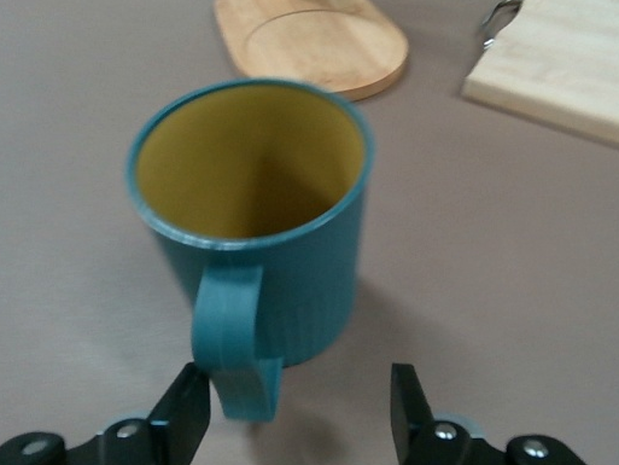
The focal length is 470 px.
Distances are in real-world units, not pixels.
The point at (x=362, y=39) from the point at (x=88, y=431), distance?

~32.6 centimetres

The point at (x=456, y=15) from the point at (x=122, y=105), distance?

~30.0 centimetres

The point at (x=203, y=313) from the point at (x=443, y=151), distance?

~21.7 centimetres

What is the distance between the camera and the point at (x=122, y=105)?

~34.0 centimetres

The point at (x=456, y=15) is how far from the camera?

~41.7 centimetres

the point at (x=103, y=253) or the point at (x=203, y=313) nearer to camera

the point at (x=203, y=313)

What distance is the point at (x=443, y=151) from the camera at?

~29.8 centimetres

